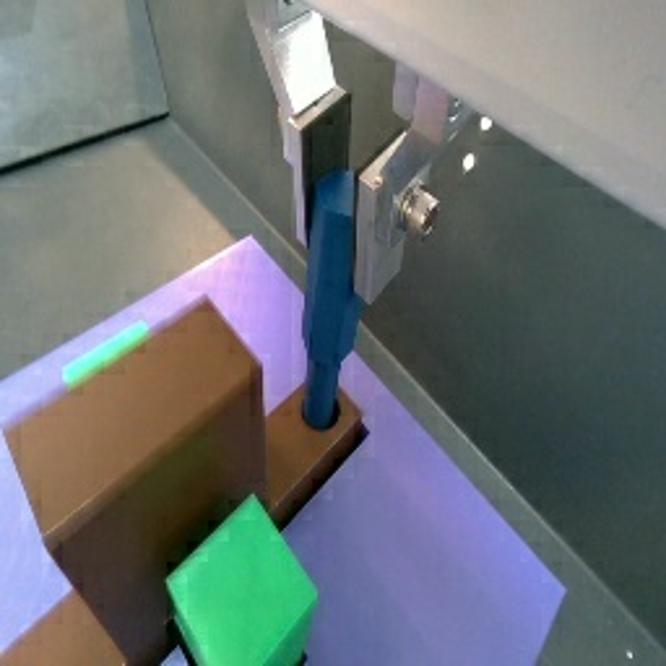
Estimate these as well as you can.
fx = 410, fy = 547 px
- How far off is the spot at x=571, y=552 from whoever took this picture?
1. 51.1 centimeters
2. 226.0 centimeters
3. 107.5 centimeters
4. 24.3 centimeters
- 4. 24.3 centimeters
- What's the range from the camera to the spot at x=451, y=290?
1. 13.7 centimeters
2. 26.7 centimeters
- 2. 26.7 centimeters
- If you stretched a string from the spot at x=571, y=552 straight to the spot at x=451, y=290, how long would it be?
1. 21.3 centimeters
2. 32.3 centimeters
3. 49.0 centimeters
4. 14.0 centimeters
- 4. 14.0 centimeters
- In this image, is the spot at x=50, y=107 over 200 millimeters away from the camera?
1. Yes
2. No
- 1. Yes
